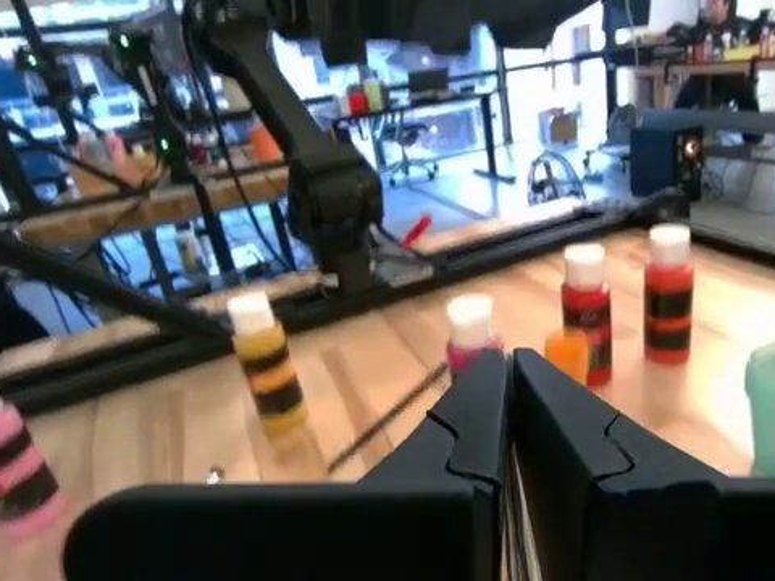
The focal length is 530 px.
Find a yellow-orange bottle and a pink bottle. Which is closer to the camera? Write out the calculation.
Yellow-orange bottle: pixel (262, 341), depth ≈ 35.1 cm
Pink bottle: pixel (469, 309), depth ≈ 29.8 cm
Depths: 29.8 < 35.1
Closer to the camera: pink bottle
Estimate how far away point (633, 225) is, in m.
0.669
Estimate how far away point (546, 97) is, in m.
5.078
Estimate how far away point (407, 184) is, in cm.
478.8
